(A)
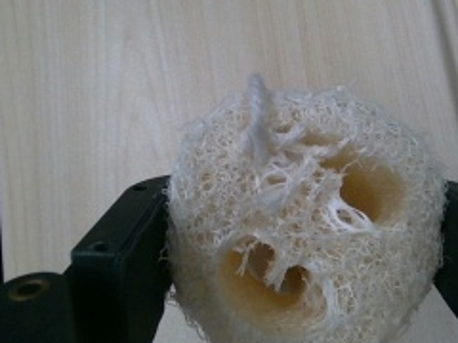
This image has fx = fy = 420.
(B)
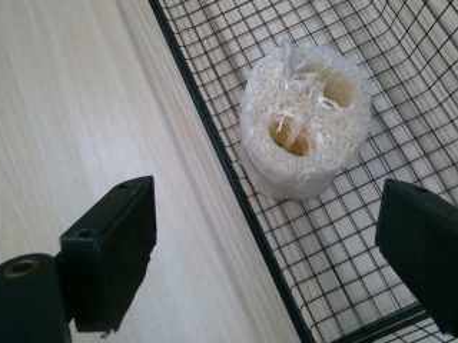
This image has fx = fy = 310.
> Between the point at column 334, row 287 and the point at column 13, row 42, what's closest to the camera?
The point at column 334, row 287.
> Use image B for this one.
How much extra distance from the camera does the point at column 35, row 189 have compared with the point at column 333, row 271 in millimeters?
Roughly 41 millimetres.
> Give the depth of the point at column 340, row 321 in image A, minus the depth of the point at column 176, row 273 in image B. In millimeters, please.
-145 millimetres.
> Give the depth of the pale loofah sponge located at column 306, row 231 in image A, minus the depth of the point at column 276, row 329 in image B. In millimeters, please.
-129 millimetres.
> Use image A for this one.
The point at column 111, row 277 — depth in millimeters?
Roughly 66 millimetres.
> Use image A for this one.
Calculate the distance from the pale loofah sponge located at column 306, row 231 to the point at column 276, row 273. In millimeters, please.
Roughly 10 millimetres.
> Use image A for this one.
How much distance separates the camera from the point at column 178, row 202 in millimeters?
Roughly 74 millimetres.
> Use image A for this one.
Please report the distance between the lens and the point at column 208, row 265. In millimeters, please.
Roughly 72 millimetres.
